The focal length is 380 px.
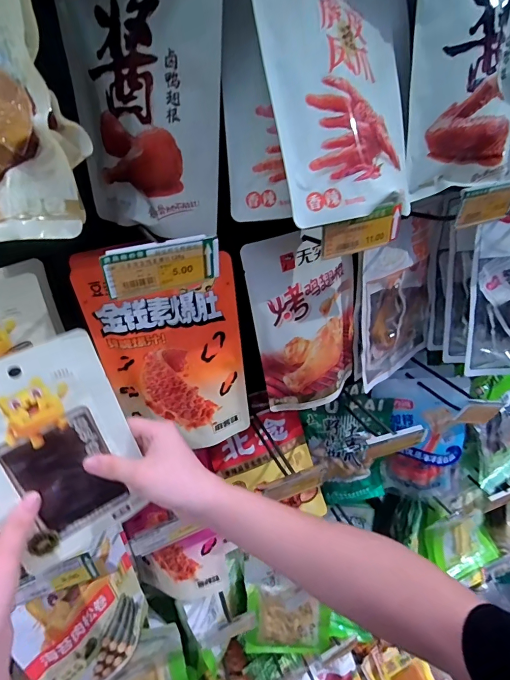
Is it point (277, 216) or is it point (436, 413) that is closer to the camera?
point (277, 216)

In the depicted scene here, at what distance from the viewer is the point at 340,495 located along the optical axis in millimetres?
727

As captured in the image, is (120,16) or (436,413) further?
(436,413)

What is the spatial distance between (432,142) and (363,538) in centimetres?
41.4

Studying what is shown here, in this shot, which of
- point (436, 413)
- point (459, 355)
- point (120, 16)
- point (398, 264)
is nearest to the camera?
point (120, 16)

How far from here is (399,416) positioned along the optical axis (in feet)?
2.282

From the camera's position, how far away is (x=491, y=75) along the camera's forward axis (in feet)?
1.345

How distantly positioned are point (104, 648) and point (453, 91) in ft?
2.591

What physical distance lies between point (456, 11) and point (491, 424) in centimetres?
63.7

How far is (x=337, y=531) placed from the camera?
1.136 feet

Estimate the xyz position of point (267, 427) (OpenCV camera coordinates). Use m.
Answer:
(0.021, 0.150, 0.655)

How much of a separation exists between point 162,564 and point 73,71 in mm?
670

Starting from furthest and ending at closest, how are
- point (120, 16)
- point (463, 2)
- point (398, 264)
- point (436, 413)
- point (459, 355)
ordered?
point (436, 413) → point (459, 355) → point (398, 264) → point (463, 2) → point (120, 16)

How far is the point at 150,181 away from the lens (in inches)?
15.35

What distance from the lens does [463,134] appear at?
41.6 centimetres

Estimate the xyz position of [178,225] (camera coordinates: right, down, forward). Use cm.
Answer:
(-8.2, -12.3, 40.9)

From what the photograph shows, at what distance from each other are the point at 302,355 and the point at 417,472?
0.389m

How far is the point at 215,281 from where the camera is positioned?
1.389 feet

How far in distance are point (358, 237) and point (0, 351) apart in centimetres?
37.1

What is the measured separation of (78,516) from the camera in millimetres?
357

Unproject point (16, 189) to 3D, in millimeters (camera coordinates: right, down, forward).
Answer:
(-171, -108, 274)

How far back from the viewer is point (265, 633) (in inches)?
29.01

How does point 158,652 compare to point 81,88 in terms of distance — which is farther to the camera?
point 158,652
